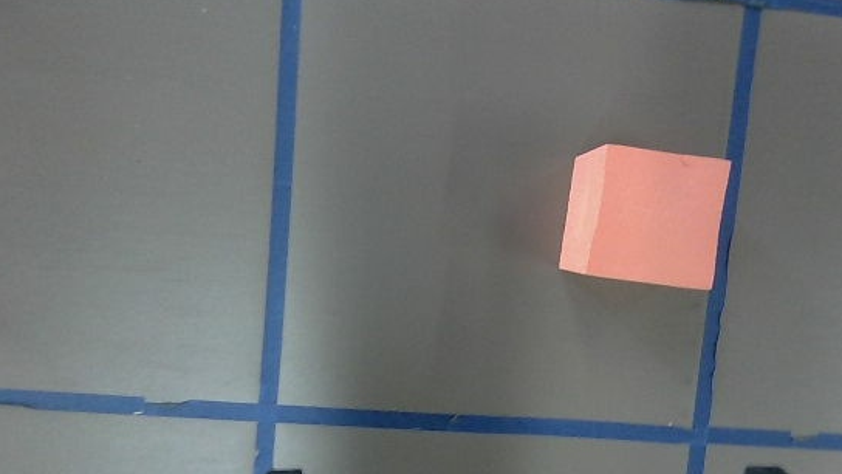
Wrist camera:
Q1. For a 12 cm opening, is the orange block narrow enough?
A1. yes

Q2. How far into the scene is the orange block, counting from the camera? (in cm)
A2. 33.2

